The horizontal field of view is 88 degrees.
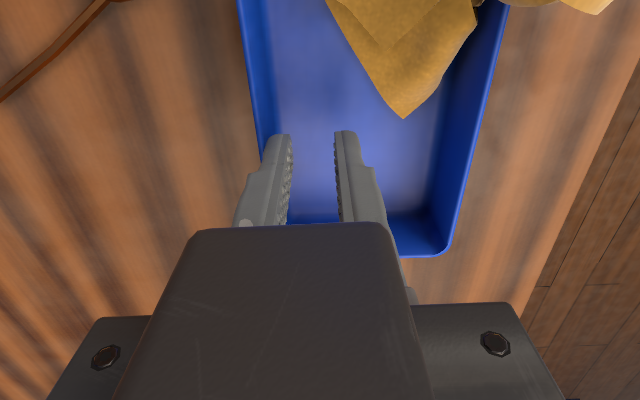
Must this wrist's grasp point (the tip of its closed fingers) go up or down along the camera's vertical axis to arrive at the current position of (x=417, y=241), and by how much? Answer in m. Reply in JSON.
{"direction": "down", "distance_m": 0.051}

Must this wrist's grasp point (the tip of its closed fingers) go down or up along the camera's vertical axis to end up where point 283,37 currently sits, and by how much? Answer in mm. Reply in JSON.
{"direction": "up", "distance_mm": 53}

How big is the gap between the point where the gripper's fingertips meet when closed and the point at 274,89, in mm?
39

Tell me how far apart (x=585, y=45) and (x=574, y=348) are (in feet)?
6.561

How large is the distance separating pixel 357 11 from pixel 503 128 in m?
0.108

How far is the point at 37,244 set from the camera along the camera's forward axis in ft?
0.784

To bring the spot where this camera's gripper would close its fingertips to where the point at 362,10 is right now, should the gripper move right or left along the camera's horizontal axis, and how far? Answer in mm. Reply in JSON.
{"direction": "right", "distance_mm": 22}

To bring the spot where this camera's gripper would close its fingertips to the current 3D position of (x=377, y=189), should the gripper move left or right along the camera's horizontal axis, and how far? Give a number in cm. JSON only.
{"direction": "right", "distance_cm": 2.3}

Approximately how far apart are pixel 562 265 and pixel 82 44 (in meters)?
1.593

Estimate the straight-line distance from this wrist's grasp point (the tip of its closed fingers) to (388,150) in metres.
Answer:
0.053

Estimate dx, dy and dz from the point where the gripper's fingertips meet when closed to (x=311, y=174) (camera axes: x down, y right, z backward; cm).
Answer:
(1.0, -0.2, -3.8)

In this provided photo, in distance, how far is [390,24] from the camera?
0.486 ft

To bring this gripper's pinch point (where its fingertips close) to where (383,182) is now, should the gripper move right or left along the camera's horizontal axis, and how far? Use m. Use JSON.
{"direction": "right", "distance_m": 0.043}

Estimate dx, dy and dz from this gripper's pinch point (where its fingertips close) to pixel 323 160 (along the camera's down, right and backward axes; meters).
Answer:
(0.002, 0.005, -0.033)

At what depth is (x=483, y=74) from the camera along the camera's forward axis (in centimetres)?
13.7

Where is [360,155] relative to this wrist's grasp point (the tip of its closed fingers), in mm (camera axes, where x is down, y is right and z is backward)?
(7, 21, 25)

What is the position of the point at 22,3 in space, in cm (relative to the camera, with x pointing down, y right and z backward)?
(-9.2, -13.9, -15.5)

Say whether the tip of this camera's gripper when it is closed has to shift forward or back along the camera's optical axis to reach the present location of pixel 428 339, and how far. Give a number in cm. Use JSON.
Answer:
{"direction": "back", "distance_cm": 10.9}

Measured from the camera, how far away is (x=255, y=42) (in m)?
0.139

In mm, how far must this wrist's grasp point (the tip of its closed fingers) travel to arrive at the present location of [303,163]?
35
